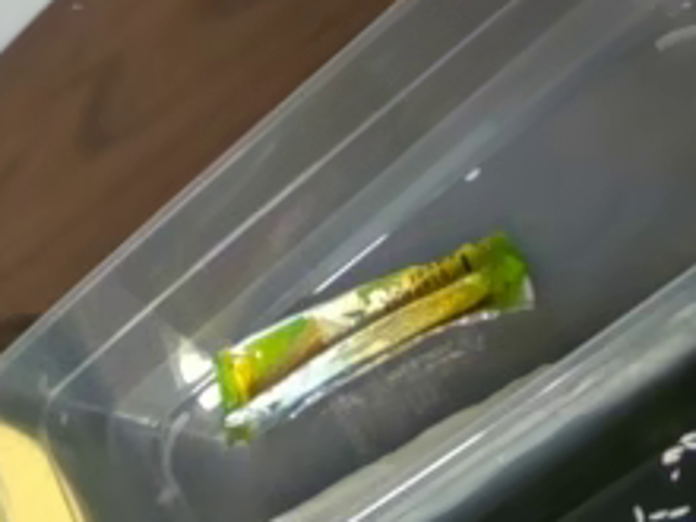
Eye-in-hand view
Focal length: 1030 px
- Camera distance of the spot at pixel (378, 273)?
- 42.1 cm or so.
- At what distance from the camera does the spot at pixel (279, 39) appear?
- Close to 48.6 cm.
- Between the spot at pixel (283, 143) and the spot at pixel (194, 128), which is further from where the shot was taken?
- Looks like the spot at pixel (194, 128).
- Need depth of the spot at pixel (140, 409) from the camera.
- 43.2 cm or so.
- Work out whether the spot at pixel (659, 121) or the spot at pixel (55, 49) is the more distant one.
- My answer is the spot at pixel (55, 49).
